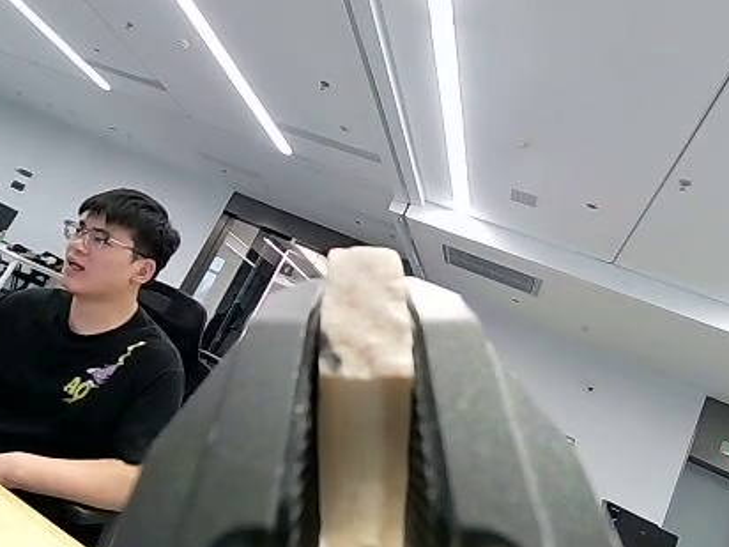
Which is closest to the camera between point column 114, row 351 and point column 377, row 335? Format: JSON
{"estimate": "point column 377, row 335"}
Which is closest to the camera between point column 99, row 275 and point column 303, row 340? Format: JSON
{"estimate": "point column 303, row 340"}
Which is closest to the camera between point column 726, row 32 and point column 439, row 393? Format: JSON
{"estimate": "point column 439, row 393"}
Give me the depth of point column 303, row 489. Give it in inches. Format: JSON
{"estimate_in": 2.4}
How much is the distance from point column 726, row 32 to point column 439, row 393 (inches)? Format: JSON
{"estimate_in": 96.3}
